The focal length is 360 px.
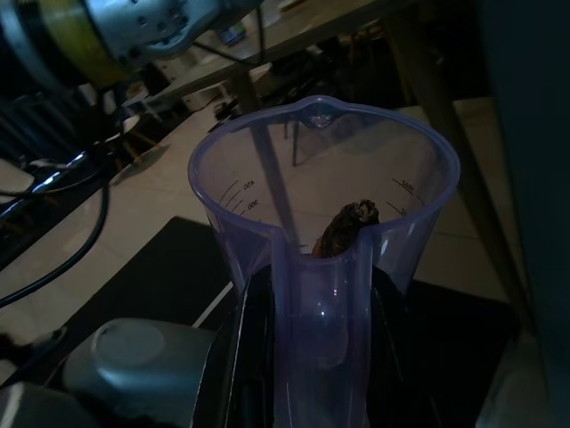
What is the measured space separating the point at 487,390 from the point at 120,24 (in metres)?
0.837

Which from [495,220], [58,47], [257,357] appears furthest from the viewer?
[495,220]

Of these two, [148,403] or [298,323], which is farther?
[148,403]

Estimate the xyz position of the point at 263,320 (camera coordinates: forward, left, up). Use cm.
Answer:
(7.7, 0.4, -2.4)

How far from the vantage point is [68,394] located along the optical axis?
0.285 metres

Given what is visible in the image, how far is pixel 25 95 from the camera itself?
267 millimetres

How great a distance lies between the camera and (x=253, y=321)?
0.253 feet

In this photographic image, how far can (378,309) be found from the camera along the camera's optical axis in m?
0.079

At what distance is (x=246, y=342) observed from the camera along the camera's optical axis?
0.242ft

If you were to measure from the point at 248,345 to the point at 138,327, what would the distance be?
295 mm

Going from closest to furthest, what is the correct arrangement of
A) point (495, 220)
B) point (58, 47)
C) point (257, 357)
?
point (257, 357), point (58, 47), point (495, 220)

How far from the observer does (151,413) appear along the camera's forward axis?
0.964ft

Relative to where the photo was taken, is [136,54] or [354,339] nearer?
[354,339]

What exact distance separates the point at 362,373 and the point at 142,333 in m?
0.293

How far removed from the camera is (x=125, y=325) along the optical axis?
32.6 cm

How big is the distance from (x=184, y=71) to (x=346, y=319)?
90.4cm

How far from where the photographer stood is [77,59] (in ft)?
0.844

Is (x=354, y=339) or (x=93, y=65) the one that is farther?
(x=93, y=65)

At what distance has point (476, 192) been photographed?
2.107ft

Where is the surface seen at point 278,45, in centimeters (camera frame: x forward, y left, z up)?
(56.2, 0.7, 25.0)

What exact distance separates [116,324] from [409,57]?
0.529 metres

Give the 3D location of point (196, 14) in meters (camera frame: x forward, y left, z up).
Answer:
(0.265, 0.064, 0.141)
